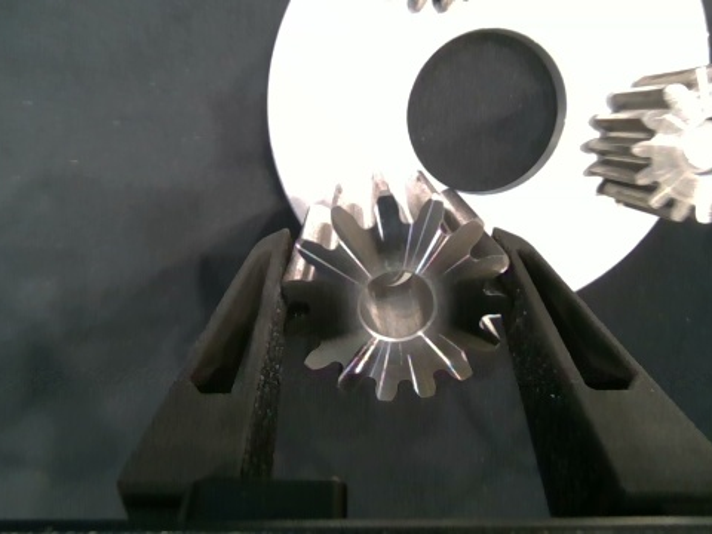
<question>At which pixel can you see a straight-toothed gear, and how far away, in meters?</question>
<answer>[691, 144], 0.127 m</answer>
<question>Give the depth of point [288, 245] relative to the camera. In meters, please.</question>
<answer>0.113 m.</answer>
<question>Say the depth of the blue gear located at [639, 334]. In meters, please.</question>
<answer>Not in the image.</answer>
<question>Can you estimate how far point [450, 459] is from point [466, 46], in meters?</question>
<answer>0.152 m.</answer>
